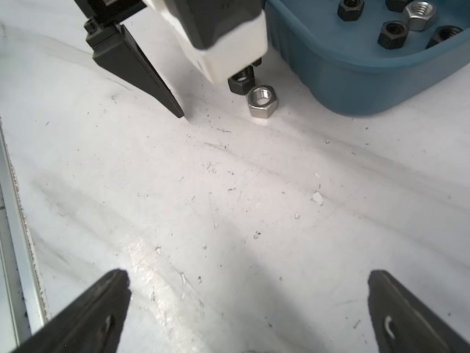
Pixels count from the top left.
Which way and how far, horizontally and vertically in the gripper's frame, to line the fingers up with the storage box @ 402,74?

89 millimetres to the right, 56 millimetres up

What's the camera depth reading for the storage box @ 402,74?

145 millimetres

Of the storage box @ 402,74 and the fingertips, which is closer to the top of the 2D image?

the storage box @ 402,74

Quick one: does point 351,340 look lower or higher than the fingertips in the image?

lower

